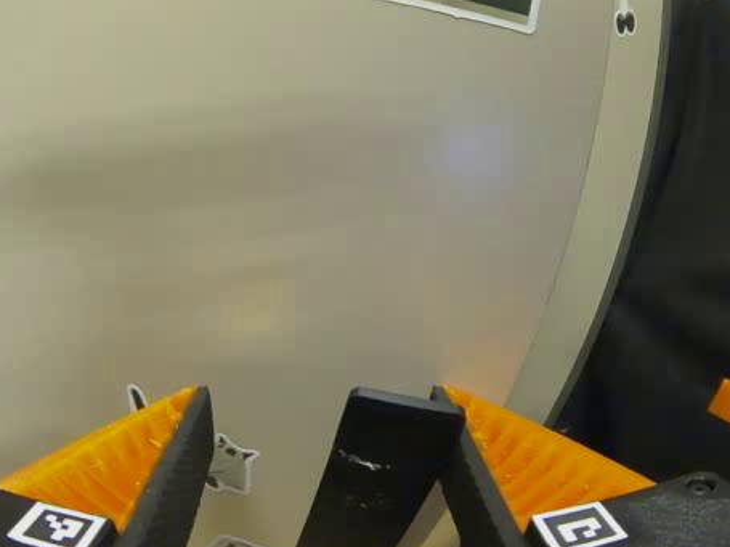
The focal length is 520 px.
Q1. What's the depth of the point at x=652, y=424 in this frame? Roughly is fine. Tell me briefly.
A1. About 74 centimeters.

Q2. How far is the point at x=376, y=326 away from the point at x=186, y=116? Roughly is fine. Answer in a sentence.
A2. They're about 9 centimeters apart.

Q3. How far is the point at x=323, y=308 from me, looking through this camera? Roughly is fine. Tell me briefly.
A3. Estimated at 15 centimeters.

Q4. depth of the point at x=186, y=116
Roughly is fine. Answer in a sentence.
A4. The camera is 13 centimeters from the point at x=186, y=116.

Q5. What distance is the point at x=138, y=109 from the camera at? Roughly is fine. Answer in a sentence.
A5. That's 13 centimeters.

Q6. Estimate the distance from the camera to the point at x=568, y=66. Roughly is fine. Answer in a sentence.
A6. The camera is 13 centimeters from the point at x=568, y=66.

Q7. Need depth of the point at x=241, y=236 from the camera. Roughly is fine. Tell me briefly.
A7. Depth: 14 centimeters.

